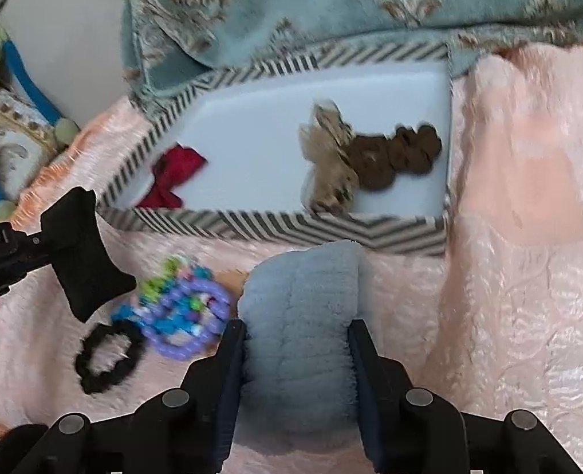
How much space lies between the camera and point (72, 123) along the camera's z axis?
75.5 cm

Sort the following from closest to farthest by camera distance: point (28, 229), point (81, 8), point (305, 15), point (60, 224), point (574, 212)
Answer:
point (574, 212) < point (60, 224) < point (305, 15) < point (28, 229) < point (81, 8)

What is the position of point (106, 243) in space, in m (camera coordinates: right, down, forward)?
(-0.195, 0.006, 0.337)

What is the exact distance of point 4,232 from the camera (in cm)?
15.9

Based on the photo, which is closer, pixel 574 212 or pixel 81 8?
pixel 574 212

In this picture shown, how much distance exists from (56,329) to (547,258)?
1.312 feet

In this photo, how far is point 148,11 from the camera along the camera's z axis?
1.397 ft

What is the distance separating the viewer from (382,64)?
0.329 m

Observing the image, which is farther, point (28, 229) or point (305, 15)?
point (28, 229)

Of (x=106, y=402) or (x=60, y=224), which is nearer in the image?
(x=106, y=402)

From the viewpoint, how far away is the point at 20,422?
24.2 cm

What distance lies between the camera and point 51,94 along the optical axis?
705 mm

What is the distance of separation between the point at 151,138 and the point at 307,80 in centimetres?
19.8

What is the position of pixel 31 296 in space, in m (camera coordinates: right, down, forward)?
(-0.286, 0.064, 0.307)

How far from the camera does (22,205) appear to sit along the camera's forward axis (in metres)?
0.505

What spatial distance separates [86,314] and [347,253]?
0.203 metres

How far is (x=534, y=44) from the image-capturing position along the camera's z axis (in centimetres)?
25.8

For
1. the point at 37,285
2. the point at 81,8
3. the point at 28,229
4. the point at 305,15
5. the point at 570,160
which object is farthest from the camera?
the point at 81,8

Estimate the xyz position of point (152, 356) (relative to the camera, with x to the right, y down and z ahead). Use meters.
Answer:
(-0.097, 0.083, 0.223)

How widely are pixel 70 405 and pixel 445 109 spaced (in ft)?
1.313

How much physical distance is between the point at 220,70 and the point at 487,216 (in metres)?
0.435

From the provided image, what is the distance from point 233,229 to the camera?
25.5 centimetres

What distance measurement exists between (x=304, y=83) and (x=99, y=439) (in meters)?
0.395
